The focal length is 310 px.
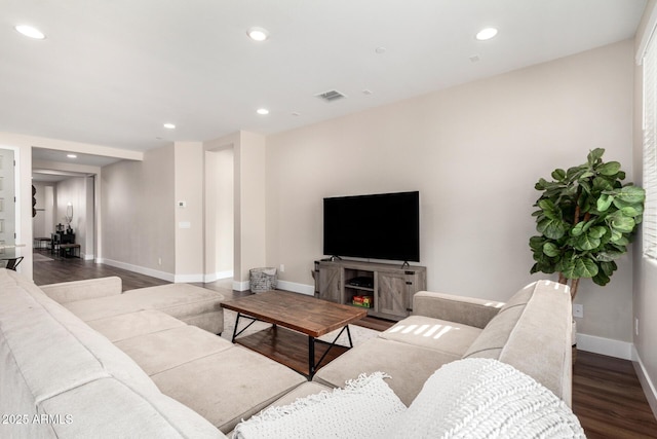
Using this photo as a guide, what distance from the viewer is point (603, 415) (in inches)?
75.2

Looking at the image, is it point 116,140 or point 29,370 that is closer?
point 29,370

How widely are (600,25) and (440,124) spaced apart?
4.89ft

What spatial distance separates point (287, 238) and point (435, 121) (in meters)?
2.86

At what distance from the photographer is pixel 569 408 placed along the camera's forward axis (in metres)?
0.66

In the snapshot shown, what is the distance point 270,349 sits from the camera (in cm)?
286

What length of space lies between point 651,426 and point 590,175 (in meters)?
1.60

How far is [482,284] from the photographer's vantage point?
330cm

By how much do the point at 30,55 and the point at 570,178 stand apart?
4.68m

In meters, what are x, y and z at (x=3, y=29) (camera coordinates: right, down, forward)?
(-2.48, -1.45, 2.36)

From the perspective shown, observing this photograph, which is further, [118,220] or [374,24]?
[118,220]

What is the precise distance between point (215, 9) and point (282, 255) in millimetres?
3703

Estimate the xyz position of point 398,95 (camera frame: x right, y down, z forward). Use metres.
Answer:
(0.85, -1.50, 3.72)

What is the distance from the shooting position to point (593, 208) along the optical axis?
7.54 ft

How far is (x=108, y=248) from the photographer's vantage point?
7.93 m

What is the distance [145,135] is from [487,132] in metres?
5.33

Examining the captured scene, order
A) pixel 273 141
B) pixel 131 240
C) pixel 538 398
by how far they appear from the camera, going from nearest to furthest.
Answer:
pixel 538 398 → pixel 273 141 → pixel 131 240

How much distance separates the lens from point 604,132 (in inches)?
106

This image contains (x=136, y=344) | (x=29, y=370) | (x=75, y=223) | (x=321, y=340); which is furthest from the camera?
(x=75, y=223)

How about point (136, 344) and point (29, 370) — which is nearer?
point (29, 370)

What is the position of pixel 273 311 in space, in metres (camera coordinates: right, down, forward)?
(-0.45, 0.74, 2.51)

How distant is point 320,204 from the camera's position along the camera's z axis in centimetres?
473

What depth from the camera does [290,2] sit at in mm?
2098
